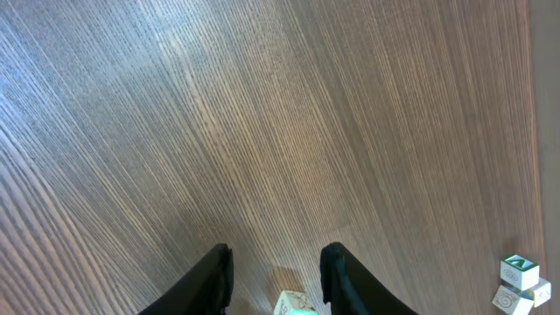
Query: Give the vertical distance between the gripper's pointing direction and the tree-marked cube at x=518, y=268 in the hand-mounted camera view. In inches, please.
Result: 9.0 inches down.
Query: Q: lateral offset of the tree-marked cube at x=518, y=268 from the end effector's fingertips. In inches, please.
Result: 12.6 inches right.
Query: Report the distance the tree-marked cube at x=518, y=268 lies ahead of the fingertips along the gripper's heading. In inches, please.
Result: 8.1 inches.
